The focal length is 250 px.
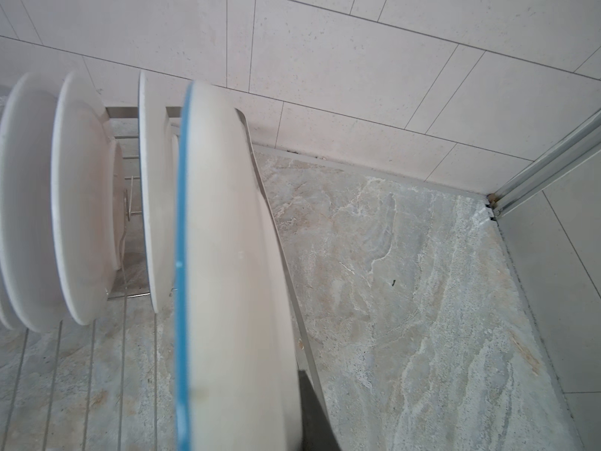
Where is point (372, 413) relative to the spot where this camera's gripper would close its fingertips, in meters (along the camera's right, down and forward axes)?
(0.094, 0.143, 0.197)

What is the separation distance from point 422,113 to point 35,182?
49.8 cm

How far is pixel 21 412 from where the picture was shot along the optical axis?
0.199 m

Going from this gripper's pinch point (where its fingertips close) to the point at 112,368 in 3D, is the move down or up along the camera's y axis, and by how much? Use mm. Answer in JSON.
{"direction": "down", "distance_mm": 86}

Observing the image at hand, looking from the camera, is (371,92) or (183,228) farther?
(371,92)

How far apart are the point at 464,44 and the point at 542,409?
0.448 meters

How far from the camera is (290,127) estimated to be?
47.9 cm

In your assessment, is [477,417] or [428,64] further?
[428,64]

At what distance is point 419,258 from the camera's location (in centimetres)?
42.5

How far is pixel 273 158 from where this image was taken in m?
0.463

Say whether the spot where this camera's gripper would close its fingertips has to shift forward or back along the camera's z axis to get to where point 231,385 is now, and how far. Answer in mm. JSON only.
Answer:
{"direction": "back", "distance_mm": 40}

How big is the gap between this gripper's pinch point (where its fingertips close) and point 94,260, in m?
0.156

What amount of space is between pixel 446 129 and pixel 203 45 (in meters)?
0.413

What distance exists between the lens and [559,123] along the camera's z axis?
0.461 metres

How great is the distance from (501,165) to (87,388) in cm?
70.3

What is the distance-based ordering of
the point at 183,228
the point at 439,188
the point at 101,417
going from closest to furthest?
1. the point at 183,228
2. the point at 101,417
3. the point at 439,188

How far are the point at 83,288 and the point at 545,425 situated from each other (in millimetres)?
519

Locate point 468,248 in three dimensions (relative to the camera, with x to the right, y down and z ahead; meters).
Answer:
(0.275, 0.039, 0.461)

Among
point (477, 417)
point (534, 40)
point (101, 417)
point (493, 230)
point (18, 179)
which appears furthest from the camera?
point (493, 230)

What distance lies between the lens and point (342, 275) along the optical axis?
1.220ft

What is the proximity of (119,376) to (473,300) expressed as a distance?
18.89 inches

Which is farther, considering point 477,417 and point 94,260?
point 477,417

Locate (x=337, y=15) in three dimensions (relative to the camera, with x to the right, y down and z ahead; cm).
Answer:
(4.4, -25.4, 35.5)

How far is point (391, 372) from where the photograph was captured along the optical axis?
0.317 meters

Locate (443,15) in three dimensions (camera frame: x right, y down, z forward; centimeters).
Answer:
(17.1, -24.1, 35.7)

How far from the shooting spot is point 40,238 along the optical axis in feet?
0.459

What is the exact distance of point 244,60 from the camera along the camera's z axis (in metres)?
0.394
